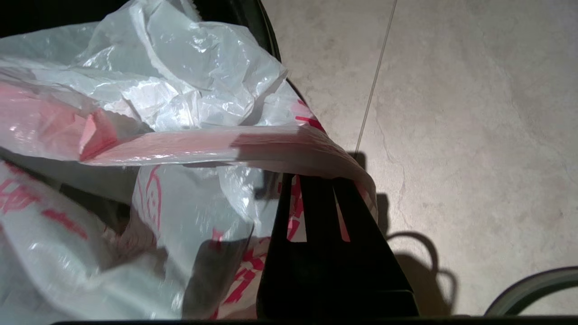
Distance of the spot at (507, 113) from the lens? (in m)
Approx. 0.348 meters.
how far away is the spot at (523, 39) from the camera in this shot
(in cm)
Approx. 35.4 centimeters.
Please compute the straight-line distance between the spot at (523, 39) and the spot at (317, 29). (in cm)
Approx. 25.6 centimeters.
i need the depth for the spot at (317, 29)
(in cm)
Approx. 40.6 centimeters.
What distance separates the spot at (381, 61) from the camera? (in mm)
Approx. 384 millimeters.
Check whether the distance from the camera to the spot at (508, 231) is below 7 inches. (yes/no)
No.
